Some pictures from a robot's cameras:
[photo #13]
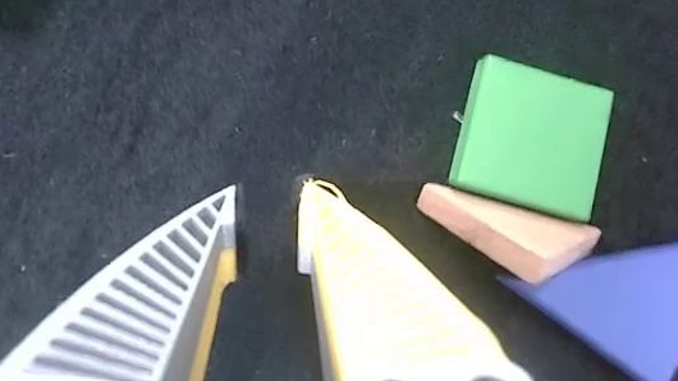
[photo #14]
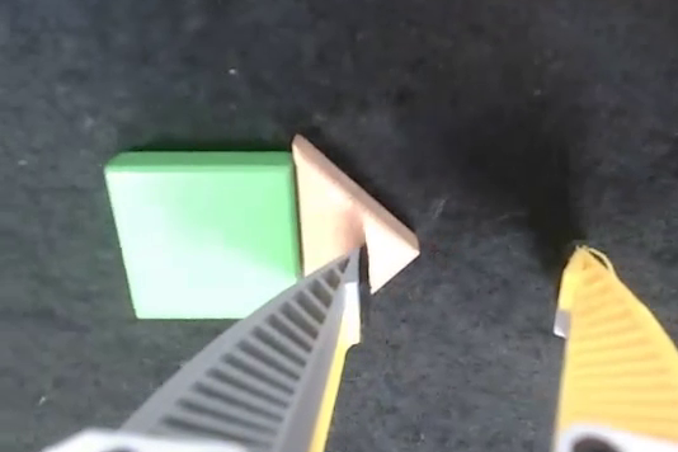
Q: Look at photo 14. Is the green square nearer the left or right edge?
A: left
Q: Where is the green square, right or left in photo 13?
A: right
